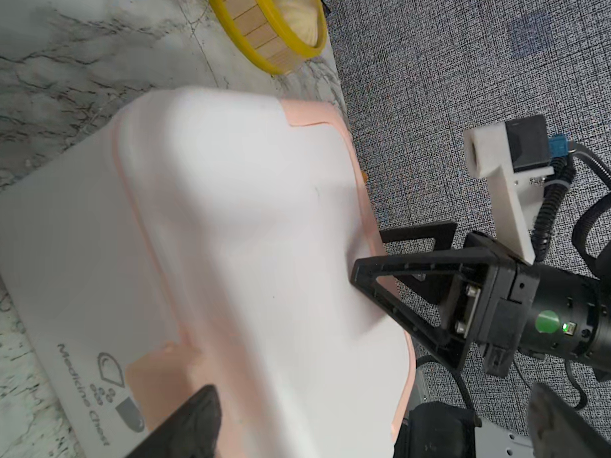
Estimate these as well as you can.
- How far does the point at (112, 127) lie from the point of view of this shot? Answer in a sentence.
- I'd say 5.1 inches.
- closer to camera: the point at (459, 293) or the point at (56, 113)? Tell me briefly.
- the point at (459, 293)
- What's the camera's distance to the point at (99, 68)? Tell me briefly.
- Depth: 10.5 inches.
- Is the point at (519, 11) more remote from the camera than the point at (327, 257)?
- yes
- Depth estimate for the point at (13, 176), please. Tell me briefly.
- Approximately 8.6 inches.
